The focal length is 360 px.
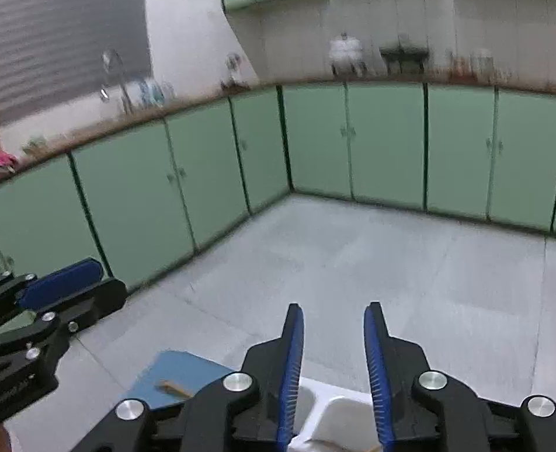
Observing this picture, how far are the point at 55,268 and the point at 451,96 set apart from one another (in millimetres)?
1982

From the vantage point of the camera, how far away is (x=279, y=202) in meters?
2.410

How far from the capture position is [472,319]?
3.824 ft

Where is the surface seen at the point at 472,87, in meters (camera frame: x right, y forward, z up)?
(0.921, 1.457, 0.677)

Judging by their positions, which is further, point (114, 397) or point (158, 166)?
point (158, 166)

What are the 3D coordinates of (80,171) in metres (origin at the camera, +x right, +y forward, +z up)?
(-0.827, 1.319, 0.216)

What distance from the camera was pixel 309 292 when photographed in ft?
4.941

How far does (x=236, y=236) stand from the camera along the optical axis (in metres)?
2.068

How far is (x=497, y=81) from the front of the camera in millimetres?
1395

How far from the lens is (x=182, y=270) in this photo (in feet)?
5.963

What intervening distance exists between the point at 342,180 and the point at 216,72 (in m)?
1.220

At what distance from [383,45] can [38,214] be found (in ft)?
7.321

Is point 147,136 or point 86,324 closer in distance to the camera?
point 86,324

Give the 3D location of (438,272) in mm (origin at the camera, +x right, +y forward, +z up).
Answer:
(703, 1461, -209)

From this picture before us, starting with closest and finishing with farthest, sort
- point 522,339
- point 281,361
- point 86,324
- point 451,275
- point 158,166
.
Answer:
point 281,361 → point 86,324 → point 522,339 → point 451,275 → point 158,166

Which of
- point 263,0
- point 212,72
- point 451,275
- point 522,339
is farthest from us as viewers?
point 212,72

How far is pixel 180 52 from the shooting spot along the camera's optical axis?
215.1 cm

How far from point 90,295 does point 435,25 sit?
7.823 ft

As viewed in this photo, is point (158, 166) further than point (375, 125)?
No

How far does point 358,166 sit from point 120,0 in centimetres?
181.5

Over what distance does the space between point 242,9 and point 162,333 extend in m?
2.265

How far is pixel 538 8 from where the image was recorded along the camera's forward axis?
1392 millimetres

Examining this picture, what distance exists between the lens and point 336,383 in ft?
3.459
